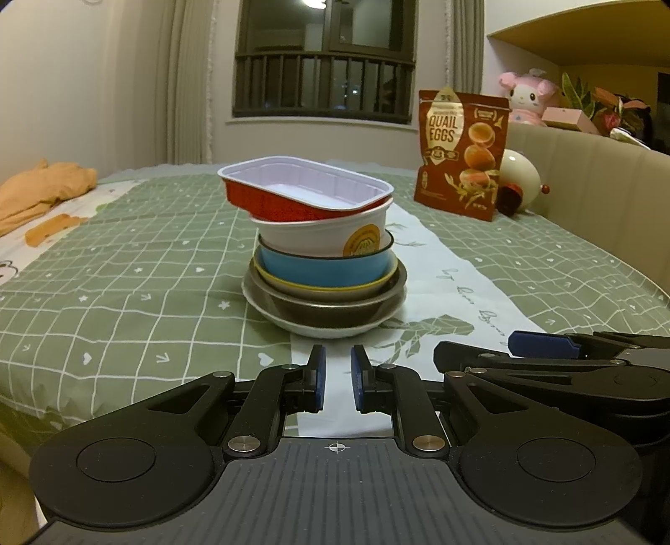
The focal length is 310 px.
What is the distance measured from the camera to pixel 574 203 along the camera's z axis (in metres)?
0.690

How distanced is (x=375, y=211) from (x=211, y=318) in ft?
0.636

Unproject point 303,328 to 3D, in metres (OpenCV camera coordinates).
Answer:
(-0.029, 0.043, 0.273)

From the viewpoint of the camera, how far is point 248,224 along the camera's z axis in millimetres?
558

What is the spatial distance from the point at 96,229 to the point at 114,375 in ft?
1.622

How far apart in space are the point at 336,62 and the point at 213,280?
2179mm

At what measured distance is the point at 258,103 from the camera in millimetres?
1958

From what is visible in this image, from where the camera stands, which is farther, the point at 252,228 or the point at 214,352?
the point at 252,228

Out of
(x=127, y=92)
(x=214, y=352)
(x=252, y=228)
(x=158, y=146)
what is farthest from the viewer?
(x=158, y=146)

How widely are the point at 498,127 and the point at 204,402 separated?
2.718ft

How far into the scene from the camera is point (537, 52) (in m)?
1.041

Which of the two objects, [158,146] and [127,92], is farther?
[158,146]

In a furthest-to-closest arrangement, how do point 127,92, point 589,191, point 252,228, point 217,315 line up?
point 127,92 > point 589,191 > point 252,228 > point 217,315

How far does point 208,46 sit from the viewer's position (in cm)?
159.4

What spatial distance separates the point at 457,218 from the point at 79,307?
2.483ft

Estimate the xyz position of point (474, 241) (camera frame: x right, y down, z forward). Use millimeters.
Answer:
(266, -72, 563)

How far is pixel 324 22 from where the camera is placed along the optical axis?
1.704 meters

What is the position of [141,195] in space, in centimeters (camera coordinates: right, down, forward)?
(-55.6, -23.8, 74.7)

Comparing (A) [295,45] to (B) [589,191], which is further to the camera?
(A) [295,45]

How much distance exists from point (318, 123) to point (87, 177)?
1.574 metres

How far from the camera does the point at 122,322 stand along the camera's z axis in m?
0.283

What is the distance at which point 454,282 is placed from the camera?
406 mm

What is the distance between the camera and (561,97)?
3.222ft
